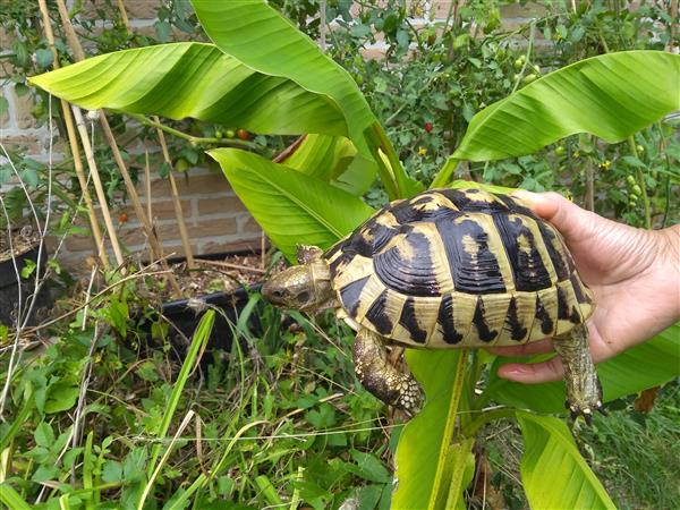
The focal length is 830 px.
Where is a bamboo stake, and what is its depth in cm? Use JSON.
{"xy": [98, 184], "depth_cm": 133.1}
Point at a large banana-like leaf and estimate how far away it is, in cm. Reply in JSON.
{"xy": [193, 88], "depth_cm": 103.5}
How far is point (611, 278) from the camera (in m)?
1.122
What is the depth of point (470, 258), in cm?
92.5
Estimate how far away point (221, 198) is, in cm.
189.3
